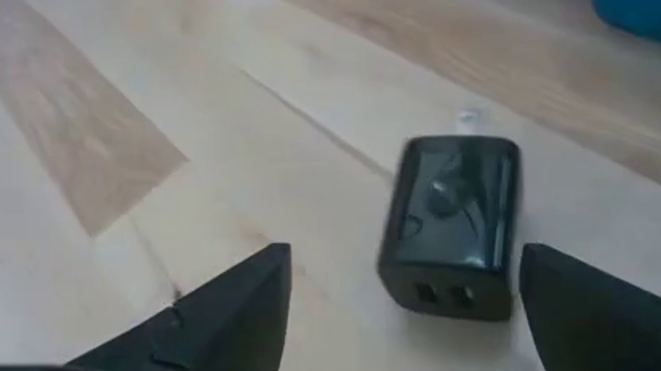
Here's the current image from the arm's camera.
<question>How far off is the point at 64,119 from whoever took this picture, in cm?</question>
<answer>25.1 centimetres</answer>
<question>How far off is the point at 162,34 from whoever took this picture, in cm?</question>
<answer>26.9 centimetres</answer>
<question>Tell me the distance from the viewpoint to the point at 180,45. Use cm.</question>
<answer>25.9 centimetres</answer>
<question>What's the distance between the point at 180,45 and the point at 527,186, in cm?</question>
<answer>18.3 centimetres</answer>
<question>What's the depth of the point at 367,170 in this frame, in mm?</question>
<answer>178 millimetres</answer>
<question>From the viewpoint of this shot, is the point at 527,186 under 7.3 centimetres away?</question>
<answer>No</answer>
